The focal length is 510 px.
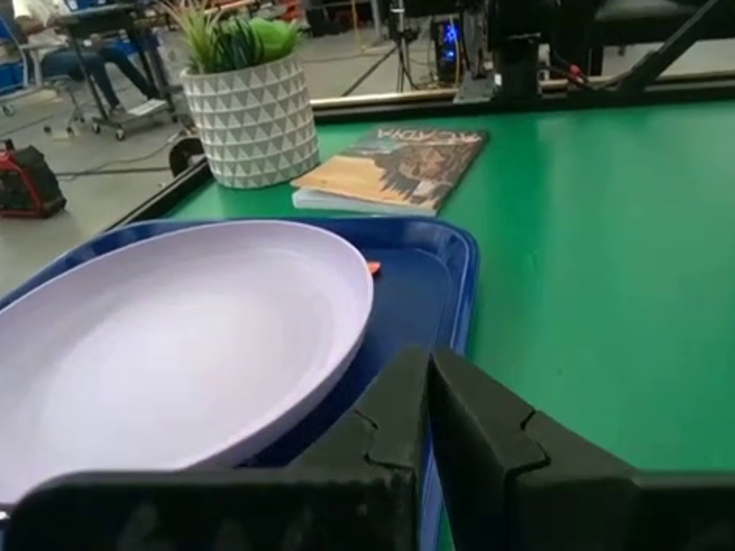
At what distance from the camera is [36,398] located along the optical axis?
340 mm

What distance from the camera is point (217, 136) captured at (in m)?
0.601

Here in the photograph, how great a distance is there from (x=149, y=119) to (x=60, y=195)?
1806 mm

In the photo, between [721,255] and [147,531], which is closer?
[147,531]

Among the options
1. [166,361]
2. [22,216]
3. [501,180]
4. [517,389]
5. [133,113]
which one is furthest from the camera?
[133,113]

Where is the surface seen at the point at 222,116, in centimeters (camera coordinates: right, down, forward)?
(-16.6, -18.3, 58.3)

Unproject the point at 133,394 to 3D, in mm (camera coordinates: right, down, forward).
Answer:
(-156, 79, 339)

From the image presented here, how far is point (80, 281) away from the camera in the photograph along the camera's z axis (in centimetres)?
41.0

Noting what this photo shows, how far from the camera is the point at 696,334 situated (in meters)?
0.314

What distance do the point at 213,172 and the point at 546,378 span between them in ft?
1.646

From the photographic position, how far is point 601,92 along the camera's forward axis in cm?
72.3

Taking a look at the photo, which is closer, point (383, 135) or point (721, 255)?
point (721, 255)

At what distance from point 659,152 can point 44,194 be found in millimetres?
3883

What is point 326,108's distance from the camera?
0.887m

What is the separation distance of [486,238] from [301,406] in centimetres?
25.0

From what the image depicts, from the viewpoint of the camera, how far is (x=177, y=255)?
44.3 centimetres

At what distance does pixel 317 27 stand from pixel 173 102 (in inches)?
67.53

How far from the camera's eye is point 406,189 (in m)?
0.534

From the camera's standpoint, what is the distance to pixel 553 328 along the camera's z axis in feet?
1.104

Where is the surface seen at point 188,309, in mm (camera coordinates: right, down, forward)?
(-146, 28, 415)

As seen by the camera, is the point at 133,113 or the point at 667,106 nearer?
the point at 667,106

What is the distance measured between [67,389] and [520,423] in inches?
14.38

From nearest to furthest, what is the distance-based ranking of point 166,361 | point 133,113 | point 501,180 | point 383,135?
1. point 166,361
2. point 501,180
3. point 383,135
4. point 133,113
